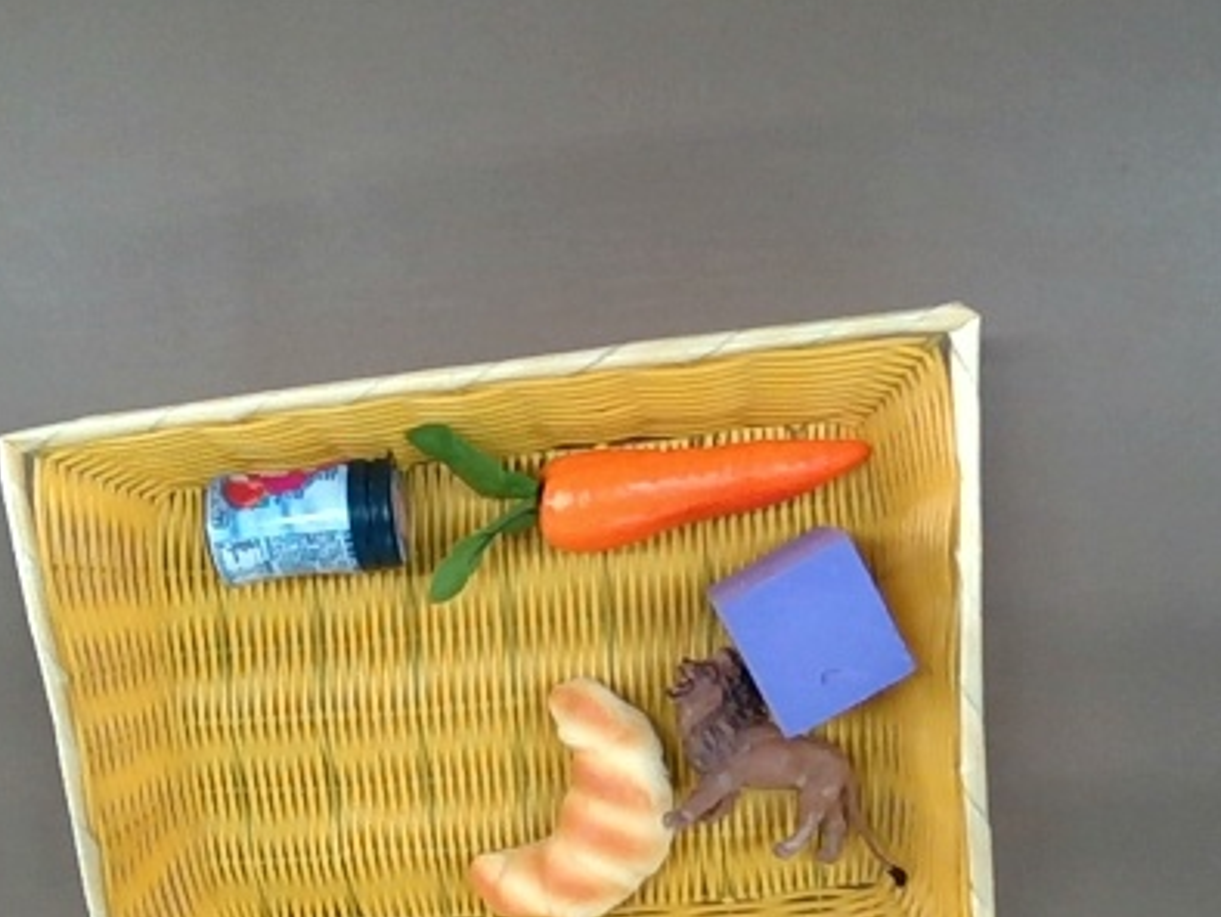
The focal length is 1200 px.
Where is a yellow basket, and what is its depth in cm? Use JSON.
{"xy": [57, 658], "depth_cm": 50.4}
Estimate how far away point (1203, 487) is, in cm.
52.3
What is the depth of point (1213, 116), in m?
0.497
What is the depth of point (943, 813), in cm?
50.1
